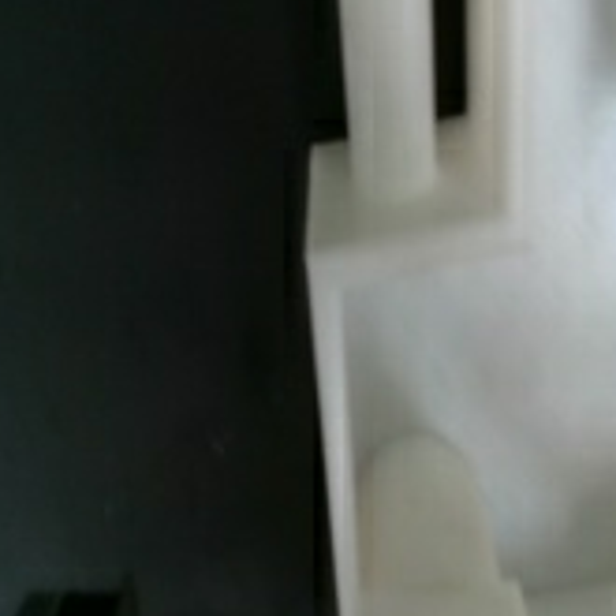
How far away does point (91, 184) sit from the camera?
0.12 m

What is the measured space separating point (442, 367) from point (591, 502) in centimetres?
4.3

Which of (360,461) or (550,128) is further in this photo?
(360,461)

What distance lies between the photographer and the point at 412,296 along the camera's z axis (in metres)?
0.13

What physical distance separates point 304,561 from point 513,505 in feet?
0.17

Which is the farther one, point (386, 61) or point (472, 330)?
point (472, 330)

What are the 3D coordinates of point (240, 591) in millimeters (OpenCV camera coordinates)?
(-17, 40, 150)

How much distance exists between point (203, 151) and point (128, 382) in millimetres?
36

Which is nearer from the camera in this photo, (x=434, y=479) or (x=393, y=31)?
(x=393, y=31)

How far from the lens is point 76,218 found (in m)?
0.13

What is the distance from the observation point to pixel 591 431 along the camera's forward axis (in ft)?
0.44

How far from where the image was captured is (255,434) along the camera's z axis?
0.454ft

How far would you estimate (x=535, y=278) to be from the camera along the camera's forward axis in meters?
0.12

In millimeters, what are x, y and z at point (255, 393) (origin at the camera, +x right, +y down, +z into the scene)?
(-12, 11, 136)

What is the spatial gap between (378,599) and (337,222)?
0.136 feet

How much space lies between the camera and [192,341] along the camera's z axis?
0.436 ft

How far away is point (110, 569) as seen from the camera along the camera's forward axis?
15.0 cm

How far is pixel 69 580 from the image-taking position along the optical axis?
0.496 feet

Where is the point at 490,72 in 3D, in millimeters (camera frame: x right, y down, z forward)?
(36, -26, 115)

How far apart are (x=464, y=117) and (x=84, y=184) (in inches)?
3.08
